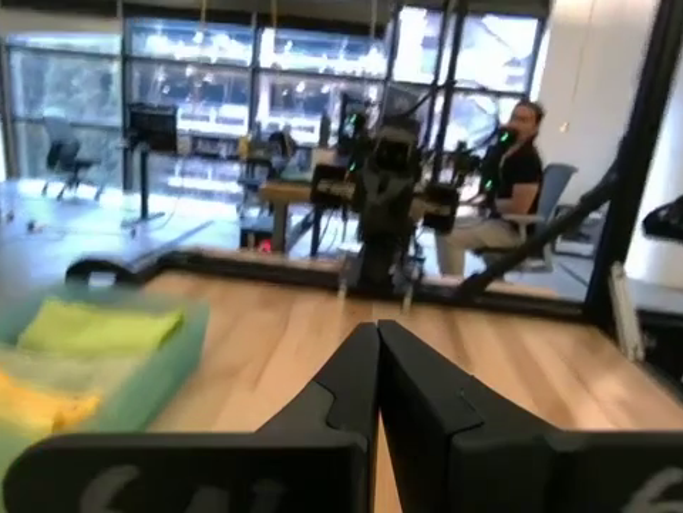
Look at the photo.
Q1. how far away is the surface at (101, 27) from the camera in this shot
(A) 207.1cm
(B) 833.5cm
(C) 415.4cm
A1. C

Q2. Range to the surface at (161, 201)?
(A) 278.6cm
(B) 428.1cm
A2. B

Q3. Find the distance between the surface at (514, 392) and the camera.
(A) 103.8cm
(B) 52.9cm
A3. B

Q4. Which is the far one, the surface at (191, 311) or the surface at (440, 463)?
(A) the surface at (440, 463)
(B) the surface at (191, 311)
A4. B

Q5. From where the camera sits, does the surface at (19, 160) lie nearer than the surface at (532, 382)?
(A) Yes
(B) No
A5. B

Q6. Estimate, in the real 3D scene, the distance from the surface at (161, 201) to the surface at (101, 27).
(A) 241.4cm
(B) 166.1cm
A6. B

